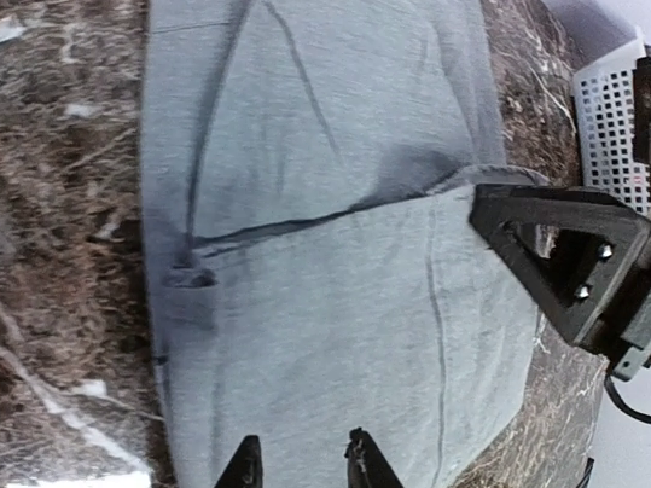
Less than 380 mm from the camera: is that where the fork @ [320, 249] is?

I can't tell, because I don't see any fork.

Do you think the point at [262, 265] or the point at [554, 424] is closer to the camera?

Between the point at [262, 265] and the point at [554, 424], the lens is nearest to the point at [262, 265].

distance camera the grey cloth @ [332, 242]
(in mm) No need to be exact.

The camera is separated from the grey cloth @ [332, 242] by 159 mm.

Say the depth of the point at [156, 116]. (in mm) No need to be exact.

Looking through the camera, the point at [156, 116] is about 128 mm away.

